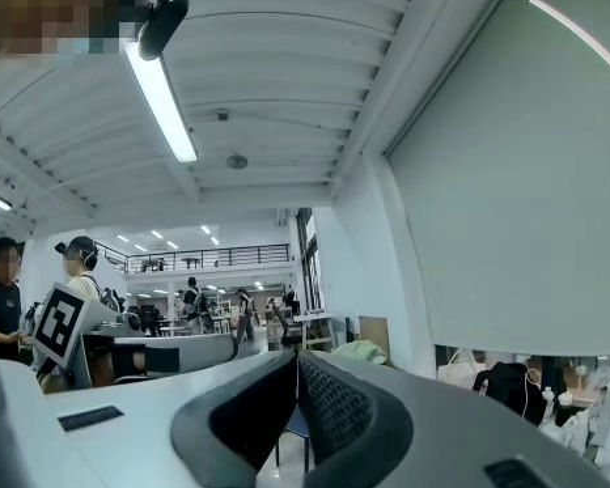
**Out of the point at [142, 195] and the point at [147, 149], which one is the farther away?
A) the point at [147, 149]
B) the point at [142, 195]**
B

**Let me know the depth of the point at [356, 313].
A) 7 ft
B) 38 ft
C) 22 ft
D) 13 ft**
A

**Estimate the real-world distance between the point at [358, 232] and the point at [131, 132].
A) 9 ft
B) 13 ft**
A

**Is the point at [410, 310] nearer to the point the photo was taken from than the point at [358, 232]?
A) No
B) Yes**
B

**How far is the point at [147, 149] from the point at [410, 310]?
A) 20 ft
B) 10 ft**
B

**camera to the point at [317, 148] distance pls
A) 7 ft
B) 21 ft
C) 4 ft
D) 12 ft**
A

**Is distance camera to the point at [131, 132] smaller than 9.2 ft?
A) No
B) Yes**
B

